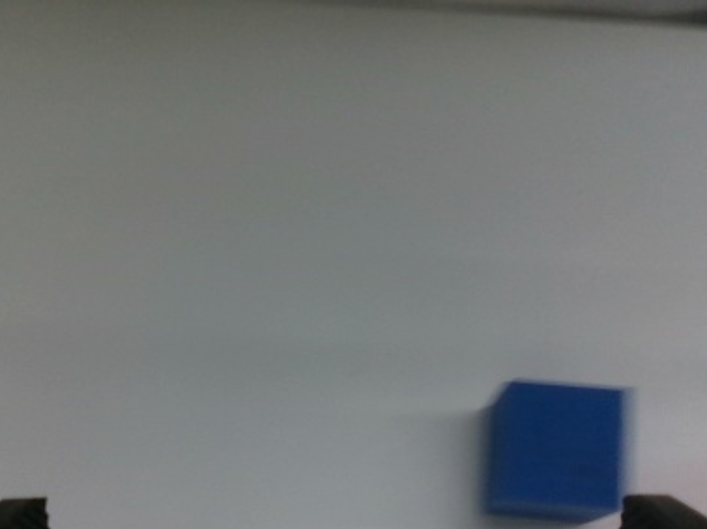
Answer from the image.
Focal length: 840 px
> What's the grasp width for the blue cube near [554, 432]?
0.053 metres.
